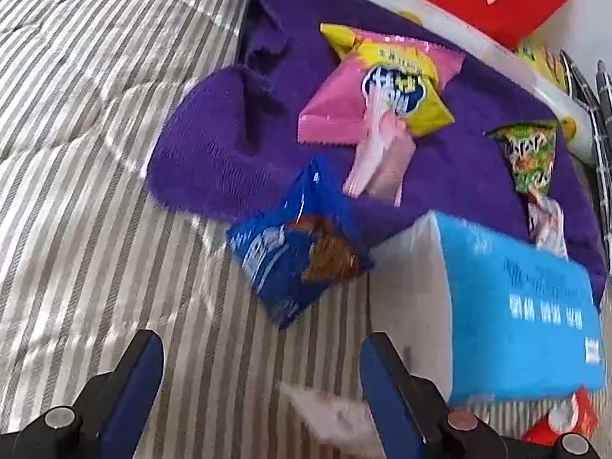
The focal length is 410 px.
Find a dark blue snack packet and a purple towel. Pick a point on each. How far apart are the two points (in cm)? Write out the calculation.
Dark blue snack packet: at (304, 247), depth ≈ 17.1 cm
Purple towel: at (227, 157), depth ≈ 17.2 cm
Gap in the image plane ≈ 5.1 cm
Depth gap = 17.2 - 17.1 = 0.1 cm
Total distance = sqrt(gap in the image plane^2 + depth gap^2) = sqrt(5.1^2 + 0.1^2) = 5.1 cm
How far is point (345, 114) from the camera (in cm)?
22.7
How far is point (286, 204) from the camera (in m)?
0.177
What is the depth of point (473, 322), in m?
0.153
